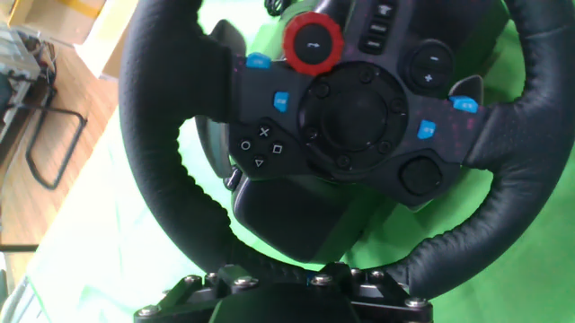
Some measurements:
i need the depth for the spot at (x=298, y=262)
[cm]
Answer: 36.7 cm.
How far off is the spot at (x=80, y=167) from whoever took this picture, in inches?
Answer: Roughly 101.9 in from the viewpoint.
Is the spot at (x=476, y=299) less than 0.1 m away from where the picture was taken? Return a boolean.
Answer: False
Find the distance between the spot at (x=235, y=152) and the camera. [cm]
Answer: It's 25.4 cm away.
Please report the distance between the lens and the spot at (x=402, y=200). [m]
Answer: Close to 0.277 m.
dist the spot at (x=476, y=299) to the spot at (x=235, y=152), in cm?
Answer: Roughly 24.7 cm in a straight line.
